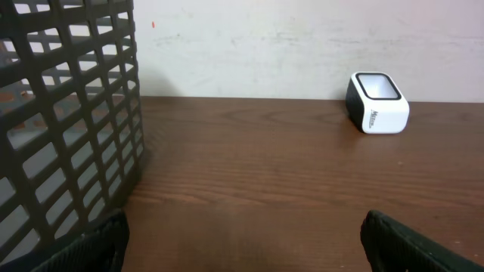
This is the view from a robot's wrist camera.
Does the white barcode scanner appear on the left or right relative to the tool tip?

right

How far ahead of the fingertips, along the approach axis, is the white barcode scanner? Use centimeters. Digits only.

35.2

